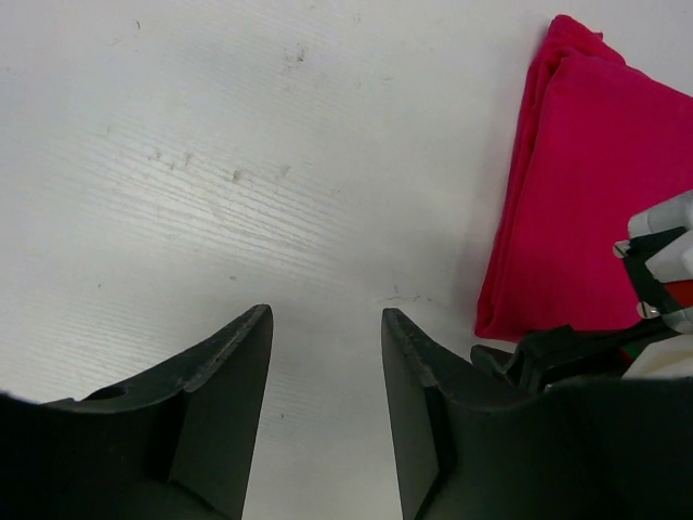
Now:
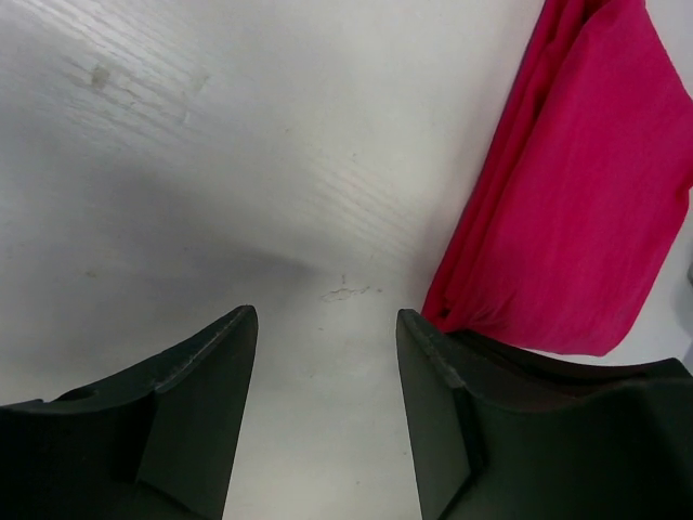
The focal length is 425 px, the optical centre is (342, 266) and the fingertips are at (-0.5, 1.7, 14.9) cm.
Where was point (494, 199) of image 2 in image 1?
[511, 220]
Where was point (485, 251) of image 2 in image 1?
[509, 262]
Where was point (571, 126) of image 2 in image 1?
[564, 154]
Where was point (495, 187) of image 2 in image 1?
[511, 211]
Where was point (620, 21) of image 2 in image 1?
[574, 74]
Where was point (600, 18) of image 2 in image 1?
[556, 78]
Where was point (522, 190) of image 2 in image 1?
[530, 207]
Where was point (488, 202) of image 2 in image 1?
[507, 223]
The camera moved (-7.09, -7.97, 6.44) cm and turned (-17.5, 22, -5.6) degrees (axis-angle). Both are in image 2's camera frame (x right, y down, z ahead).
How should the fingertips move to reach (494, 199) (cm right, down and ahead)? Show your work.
In image 1: (511, 220)
Lens distortion: small
Without the rotation = (511, 220) rotated by (17.5, -22, 5.6) degrees = (355, 97)
Disparity in x = 355 - 494 = -139 px
Pixels from centre = 355 - 342 = 13 px
Depth = (focal length * move right - pixels from centre * move ahead) / disparity = (425 * (-7.09) - 13 * 6.44) / (-139) = (-3013.25 - 83.72) / (-139) = -3096.97 / (-139) = 22.3 cm
Right of the camera = (x - centre x) * depth / focal length = (494 - 342) * 22.3 / 425 = 8.0 cm
Down from the camera = (y - centre y) * depth / focal length = (199 - 266) * 22.3 / 425 = -3.5 cm
Offset = (right, down, depth) - fingertips = (8.0, -3.5, 22.3) - (-0.5, 1.7, 14.9) = (8.5, -5.2, 7.4) cm
If I closed now, would that point be between the fingertips? no
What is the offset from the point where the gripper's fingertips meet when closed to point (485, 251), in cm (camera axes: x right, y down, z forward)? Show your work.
In image 1: (509, 262)
Lens distortion: small
Without the rotation = (509, 262) rotated by (17.5, -22, 5.6) degrees = (346, 140)
Disparity in x = 346 - 485 = -139 px
Pixels from centre = 346 - 342 = 4 px
Depth = (focal length * move right - pixels from centre * move ahead) / disparity = (425 * (-7.09) - 4 * 6.44) / (-139) = (-3013.25 - 25.76) / (-139) = -3039.01 / (-139) = 21.9 cm
Right of the camera = (x - centre x) * depth / focal length = (485 - 342) * 21.9 / 425 = 7.4 cm
Down from the camera = (y - centre y) * depth / focal length = (251 - 266) * 21.9 / 425 = -0.8 cm
Offset = (right, down, depth) - fingertips = (7.4, -0.8, 21.9) - (-0.5, 1.7, 14.9) = (7.9, -2.5, 7.0) cm
If I closed now, would that point be between the fingertips? no
